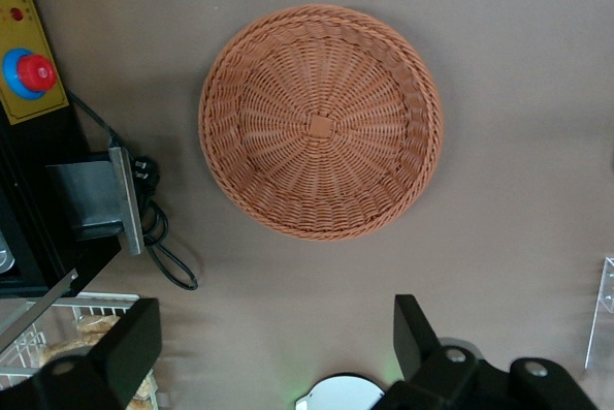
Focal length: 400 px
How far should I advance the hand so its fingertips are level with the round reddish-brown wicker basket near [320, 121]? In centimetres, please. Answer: 36.1 cm
